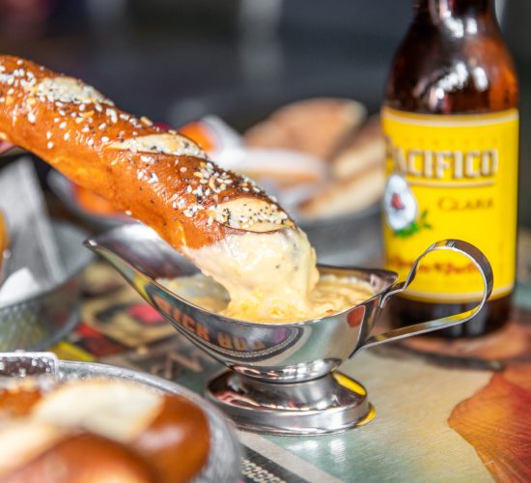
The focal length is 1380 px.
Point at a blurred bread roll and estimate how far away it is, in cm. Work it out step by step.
Location: (309, 127)
Edge pixels: (244, 138), (365, 116)
Size in pixels = √((365 − 244)² + (138 − 116)²) = 123 px
Actual size ≈ 8.4 cm
Depth = focal length × actual size / size in pixels = 1380 × 8.4 / 123 = 94.2 cm
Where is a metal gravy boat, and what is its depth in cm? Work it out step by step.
Location: (279, 352)
Edge pixels: (85, 244), (470, 317)
Size in pixels = √((470 − 85)² + (317 − 244)²) = 392 px
Actual size ≈ 15.9 cm
Depth = focal length × actual size / size in pixels = 1380 × 15.9 / 392 = 56.0 cm
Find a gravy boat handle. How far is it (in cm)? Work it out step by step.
Location: (442, 321)
Edge pixels: (361, 346), (483, 254)
Size in pixels = √((483 − 361)² + (346 − 254)²) = 153 px
Actual size ≈ 6.0 cm
Depth = focal length × actual size / size in pixels = 1380 × 6.0 / 153 = 54.1 cm
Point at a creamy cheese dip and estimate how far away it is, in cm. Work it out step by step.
Location: (269, 309)
Edge pixels: (159, 280), (372, 296)
Size in pixels = √((372 − 159)² + (296 − 280)²) = 214 px
Actual size ≈ 8.9 cm
Depth = focal length × actual size / size in pixels = 1380 × 8.9 / 214 = 57.4 cm
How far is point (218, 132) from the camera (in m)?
0.89
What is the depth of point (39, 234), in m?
0.70
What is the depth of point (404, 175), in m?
0.63
